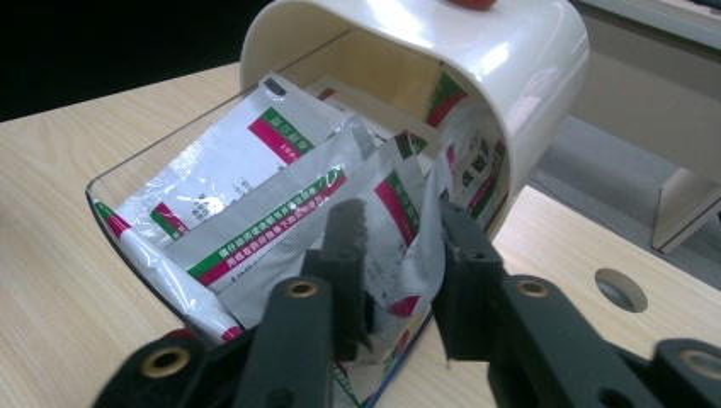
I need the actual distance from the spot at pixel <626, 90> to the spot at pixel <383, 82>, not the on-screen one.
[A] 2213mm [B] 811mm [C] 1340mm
[C] 1340mm
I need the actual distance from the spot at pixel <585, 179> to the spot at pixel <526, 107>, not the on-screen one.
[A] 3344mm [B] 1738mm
[B] 1738mm
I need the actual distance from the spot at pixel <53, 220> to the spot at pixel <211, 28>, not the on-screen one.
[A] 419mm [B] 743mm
[B] 743mm
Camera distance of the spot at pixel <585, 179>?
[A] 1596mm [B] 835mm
[A] 1596mm
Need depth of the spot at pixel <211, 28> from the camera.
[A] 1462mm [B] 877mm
[B] 877mm
